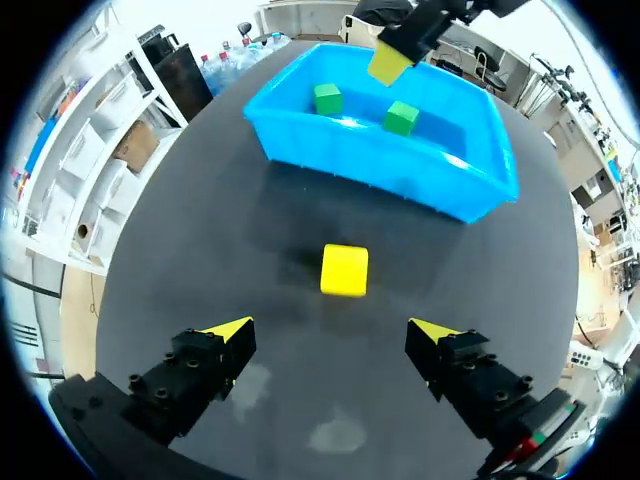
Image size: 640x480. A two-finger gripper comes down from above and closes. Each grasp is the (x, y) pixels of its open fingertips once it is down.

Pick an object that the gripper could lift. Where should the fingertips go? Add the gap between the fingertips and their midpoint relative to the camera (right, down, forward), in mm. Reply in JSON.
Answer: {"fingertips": [[309, 273], [375, 276]], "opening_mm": 52, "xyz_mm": [10, 24, 163]}

